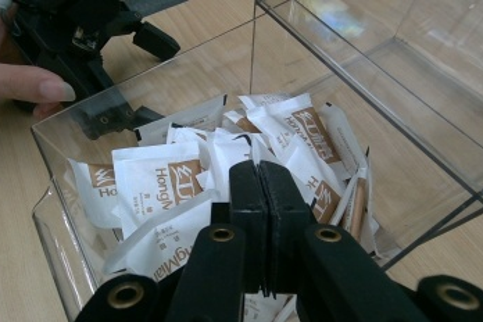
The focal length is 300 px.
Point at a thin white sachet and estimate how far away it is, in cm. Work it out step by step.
Location: (156, 170)
Edges: (118, 193), (198, 183)
Size in pixels = √((198 − 118)² + (193 − 183)²) = 81 px
Physical size ≈ 4.4 cm
Depth = focal length × physical size / size in pixels = 300 × 4.4 / 81 = 16.3 cm
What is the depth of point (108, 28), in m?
0.243
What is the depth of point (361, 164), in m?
0.171
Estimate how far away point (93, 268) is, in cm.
12.5
